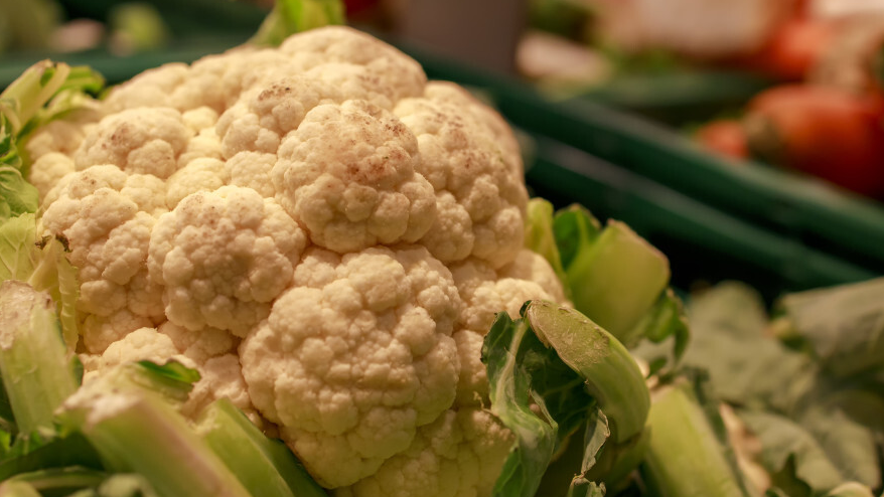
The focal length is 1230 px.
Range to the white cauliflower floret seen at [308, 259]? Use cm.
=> Approximately 35.5 cm.
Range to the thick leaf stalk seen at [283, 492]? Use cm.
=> Approximately 33.7 cm.
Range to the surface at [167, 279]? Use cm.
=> Approximately 34.9 cm.
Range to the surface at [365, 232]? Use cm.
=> Approximately 35.8 cm.
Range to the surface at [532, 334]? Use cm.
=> Approximately 35.8 cm.
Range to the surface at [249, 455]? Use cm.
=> Approximately 33.3 cm.
